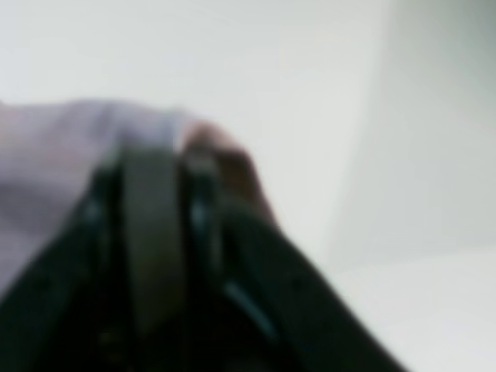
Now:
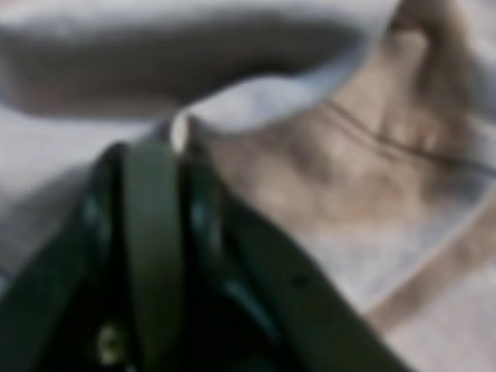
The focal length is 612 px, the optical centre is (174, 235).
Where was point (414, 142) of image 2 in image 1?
out of view
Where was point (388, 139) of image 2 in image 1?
out of view
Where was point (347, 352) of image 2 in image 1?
on the gripper
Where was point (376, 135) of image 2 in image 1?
out of view
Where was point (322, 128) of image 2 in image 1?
out of view
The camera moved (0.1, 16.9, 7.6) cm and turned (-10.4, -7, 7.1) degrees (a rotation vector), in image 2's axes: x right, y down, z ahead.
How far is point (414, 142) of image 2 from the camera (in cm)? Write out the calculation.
Same point in image 1: out of view, so can't triangulate
Estimated depth ≈ 12.2 cm
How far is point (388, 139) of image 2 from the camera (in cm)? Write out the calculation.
Same point in image 1: out of view, so can't triangulate
Estimated depth ≈ 12.2 cm
